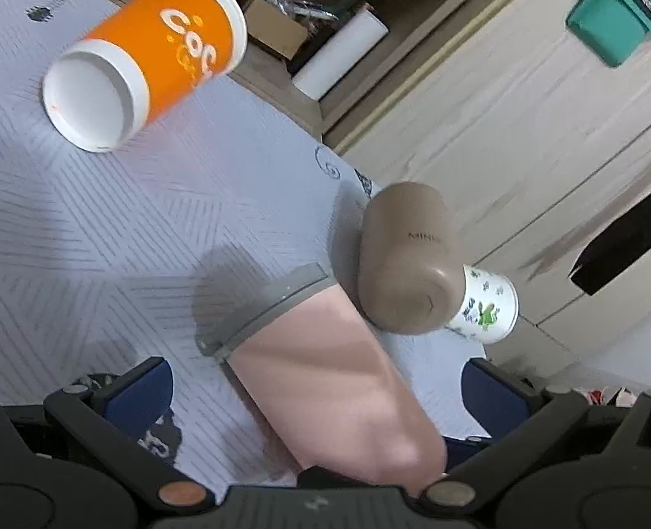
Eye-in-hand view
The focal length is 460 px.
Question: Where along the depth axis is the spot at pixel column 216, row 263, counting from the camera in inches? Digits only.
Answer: 9.7

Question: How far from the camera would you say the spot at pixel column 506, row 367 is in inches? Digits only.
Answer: 51.2

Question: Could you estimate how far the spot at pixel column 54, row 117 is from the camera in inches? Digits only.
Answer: 8.1

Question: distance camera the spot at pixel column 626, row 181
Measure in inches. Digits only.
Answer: 30.0

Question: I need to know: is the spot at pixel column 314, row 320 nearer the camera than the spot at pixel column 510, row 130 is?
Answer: yes

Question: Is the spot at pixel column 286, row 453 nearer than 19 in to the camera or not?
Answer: yes

